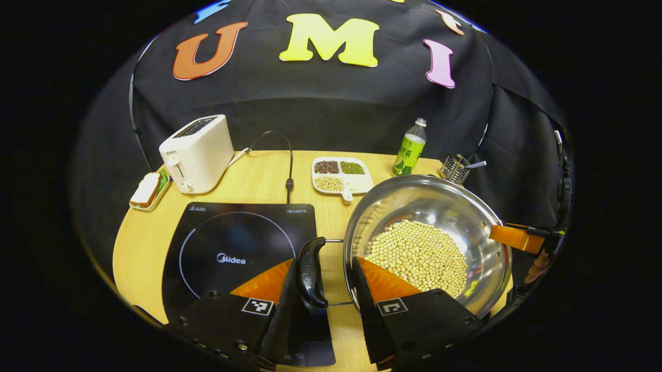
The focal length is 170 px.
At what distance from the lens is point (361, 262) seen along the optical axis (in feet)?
0.443

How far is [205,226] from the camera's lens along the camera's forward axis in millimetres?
212

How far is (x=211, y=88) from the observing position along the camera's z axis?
1.235 ft

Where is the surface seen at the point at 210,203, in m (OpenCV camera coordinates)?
(-0.223, 0.036, 0.255)

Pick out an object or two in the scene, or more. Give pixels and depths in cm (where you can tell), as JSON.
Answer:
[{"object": "white toaster", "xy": [197, 151], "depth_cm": 26.4}, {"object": "steel pot", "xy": [416, 202], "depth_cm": 25.6}, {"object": "black induction cooktop", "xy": [231, 249], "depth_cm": 19.2}, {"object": "sandwich tray", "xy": [147, 190]}]

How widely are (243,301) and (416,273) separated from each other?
0.218 metres

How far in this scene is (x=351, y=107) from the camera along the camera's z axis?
21.52 inches

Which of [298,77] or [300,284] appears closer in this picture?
[300,284]

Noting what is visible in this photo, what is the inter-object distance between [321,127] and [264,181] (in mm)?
330

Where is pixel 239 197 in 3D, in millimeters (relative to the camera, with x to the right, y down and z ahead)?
(-204, 29, 339)

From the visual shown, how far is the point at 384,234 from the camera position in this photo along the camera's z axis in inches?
9.28

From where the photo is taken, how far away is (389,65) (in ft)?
1.403

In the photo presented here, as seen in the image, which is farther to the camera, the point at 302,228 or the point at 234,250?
the point at 302,228

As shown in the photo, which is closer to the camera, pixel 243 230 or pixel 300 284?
pixel 300 284

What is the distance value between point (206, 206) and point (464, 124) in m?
0.972

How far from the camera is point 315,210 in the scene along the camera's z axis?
337mm

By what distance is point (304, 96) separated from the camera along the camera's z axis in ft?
1.635

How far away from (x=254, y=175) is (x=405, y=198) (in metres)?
0.362
